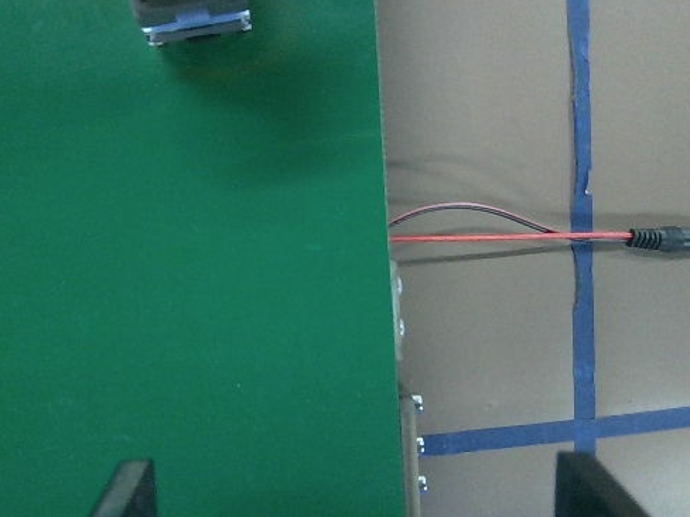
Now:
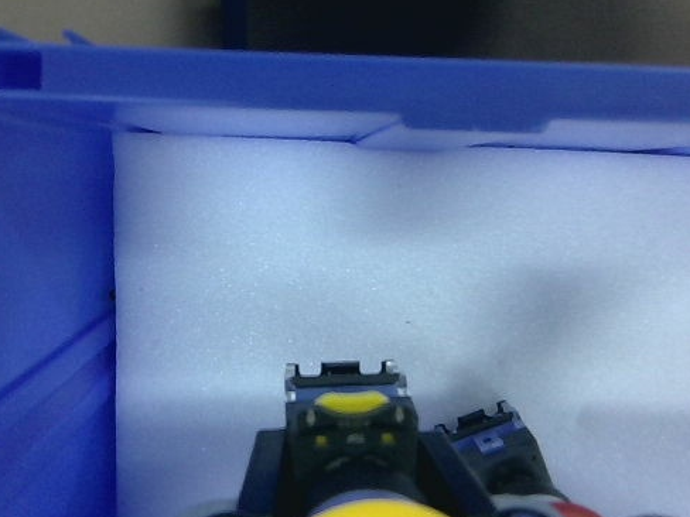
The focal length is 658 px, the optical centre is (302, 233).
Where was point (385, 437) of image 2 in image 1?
moved
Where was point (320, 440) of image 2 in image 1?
moved
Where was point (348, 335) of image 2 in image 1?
out of view
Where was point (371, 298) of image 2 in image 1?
out of view
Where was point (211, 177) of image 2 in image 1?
out of view
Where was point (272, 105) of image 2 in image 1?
out of view
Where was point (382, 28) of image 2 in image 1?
out of view
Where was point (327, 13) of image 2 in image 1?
out of view
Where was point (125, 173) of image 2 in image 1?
out of view
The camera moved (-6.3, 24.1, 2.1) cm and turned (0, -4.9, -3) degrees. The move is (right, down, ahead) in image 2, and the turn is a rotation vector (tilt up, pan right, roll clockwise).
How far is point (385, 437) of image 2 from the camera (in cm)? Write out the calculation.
Same point in image 1: it moved, so can't triangulate
Estimated depth ≈ 14.6 cm
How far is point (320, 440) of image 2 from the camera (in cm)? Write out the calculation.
Same point in image 1: it moved, so can't triangulate
Estimated depth ≈ 14.5 cm
